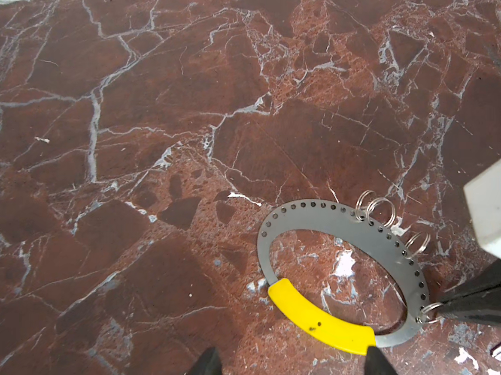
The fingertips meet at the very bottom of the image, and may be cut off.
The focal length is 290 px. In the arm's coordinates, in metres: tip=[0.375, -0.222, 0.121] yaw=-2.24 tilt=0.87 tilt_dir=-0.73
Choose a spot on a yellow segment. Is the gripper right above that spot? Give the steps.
Yellow segment: at (346, 336)
Spot straight below the gripper: (278, 347)
Gap right in the picture ≈ 0.048 m
Gap up in the picture ≈ 0.006 m
Picture right, in the arm's axes = (cos(yaw), sin(yaw)) = (cos(-2.24), sin(-2.24)) = (-0.620, -0.784)
Picture up, in the arm's axes = (-sin(yaw), cos(yaw)) = (0.784, -0.620)
Move = gap right · picture right + gap up · picture up = 0.048 · (-0.620, -0.784) + 0.006 · (0.784, -0.620) = (-0.025, -0.041) m
Target = tip + move = (0.375, -0.222) + (-0.025, -0.041) = (0.350, -0.263) m
Length of the move = √((-0.025)² + (-0.041)²) = 0.048 m
Lined up (within 0.02 m)? 0.048 ≥ 0.02, so no
